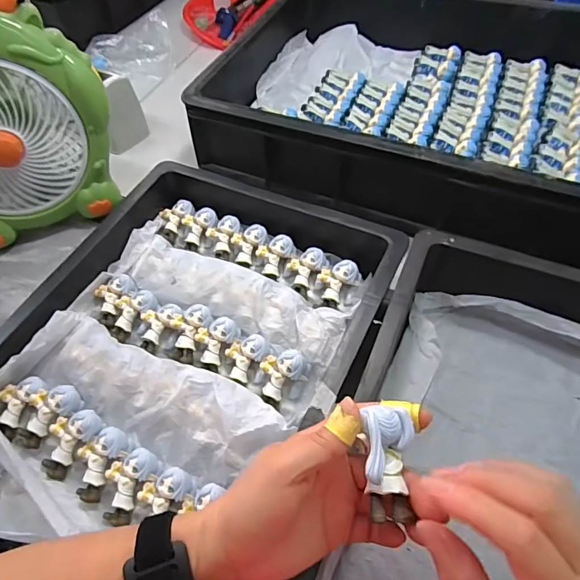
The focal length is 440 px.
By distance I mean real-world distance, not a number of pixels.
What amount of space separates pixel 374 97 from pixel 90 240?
1.515 feet

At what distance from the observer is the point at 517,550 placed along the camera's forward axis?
18.7 centimetres

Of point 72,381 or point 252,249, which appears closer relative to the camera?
point 72,381

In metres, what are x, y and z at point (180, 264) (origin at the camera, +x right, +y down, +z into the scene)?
(-0.126, -0.028, 0.487)

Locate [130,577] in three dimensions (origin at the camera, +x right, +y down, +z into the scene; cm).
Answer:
(-8.6, 15.5, 22.0)

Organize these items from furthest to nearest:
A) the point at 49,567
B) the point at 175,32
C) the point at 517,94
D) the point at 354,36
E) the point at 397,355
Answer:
the point at 175,32 > the point at 354,36 > the point at 517,94 > the point at 397,355 > the point at 49,567

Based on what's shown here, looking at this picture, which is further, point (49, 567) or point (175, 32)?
point (175, 32)

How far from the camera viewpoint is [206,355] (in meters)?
0.427

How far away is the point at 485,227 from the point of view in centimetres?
52.3

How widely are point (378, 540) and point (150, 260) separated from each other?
14.31 inches

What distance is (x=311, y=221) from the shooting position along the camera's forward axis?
51.1 cm

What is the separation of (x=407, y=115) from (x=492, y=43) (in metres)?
0.217

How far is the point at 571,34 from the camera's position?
680mm

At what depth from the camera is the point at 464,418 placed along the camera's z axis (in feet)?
1.442

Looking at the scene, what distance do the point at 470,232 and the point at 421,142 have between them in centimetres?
15.9

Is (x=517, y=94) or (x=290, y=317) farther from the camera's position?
(x=517, y=94)

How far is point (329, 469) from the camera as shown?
0.264 meters

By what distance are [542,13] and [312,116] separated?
1.164 feet

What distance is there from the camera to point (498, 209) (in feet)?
1.656

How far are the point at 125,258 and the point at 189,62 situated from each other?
55.8 cm

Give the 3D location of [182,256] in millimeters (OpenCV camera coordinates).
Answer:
(-125, -38, 493)

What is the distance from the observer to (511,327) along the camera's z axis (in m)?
0.498

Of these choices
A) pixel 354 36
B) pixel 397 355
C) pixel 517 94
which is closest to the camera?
pixel 397 355
